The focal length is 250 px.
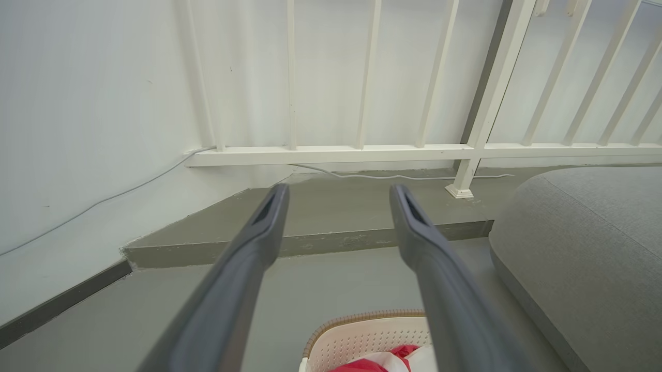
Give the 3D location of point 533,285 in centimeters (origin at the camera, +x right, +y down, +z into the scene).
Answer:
(42.1, 22.3, 50.7)

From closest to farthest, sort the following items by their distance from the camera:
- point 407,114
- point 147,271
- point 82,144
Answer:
point 82,144 < point 147,271 < point 407,114

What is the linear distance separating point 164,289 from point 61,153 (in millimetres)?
370

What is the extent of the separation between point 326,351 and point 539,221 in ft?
1.596

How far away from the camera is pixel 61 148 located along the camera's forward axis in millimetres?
446

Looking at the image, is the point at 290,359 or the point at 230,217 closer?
the point at 290,359

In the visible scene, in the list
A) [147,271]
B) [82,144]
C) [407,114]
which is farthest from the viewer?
[407,114]

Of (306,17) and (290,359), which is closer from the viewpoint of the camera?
(290,359)

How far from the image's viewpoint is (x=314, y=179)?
95.2 centimetres

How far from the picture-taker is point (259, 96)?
2.588 ft

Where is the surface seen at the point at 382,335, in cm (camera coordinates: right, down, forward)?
(9.7, 29.2, 46.3)

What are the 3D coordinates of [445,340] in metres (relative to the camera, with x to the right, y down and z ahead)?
(0.028, 0.040, 0.061)

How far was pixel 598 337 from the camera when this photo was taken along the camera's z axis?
1.251 ft

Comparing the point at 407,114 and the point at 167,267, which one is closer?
the point at 167,267

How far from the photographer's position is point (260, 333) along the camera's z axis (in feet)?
1.738

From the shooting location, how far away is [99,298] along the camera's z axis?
569 mm

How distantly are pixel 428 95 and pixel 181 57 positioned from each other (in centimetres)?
63.3

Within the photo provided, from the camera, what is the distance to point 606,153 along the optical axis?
91.0 cm

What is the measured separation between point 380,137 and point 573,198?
0.638m

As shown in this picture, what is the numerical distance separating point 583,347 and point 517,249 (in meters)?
0.199

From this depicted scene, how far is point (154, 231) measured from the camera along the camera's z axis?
66.4cm

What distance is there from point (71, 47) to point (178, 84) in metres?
0.196

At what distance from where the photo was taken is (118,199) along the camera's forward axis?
1.831 ft
